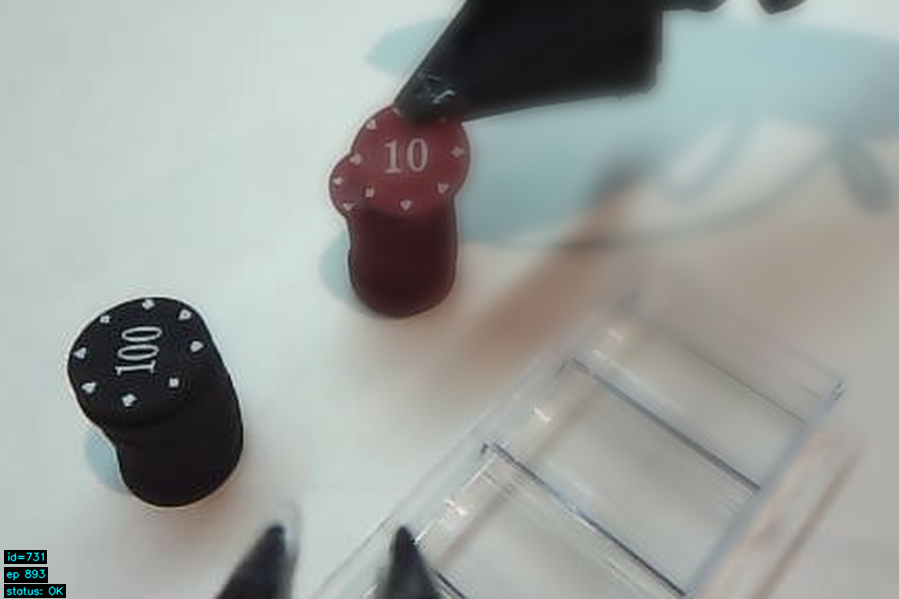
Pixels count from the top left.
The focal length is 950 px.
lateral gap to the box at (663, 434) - 8.2cm to the right.
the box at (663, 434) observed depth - 30.3cm.
